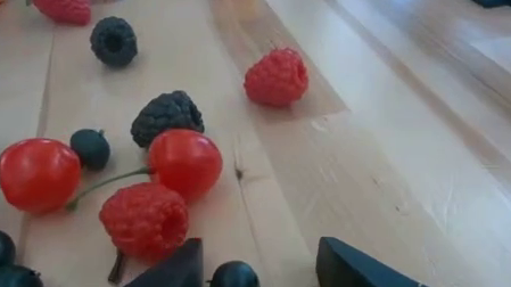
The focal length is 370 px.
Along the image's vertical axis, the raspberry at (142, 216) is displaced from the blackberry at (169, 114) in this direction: down.
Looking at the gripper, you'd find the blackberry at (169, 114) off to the left in this shot.
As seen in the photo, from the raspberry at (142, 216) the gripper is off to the right.
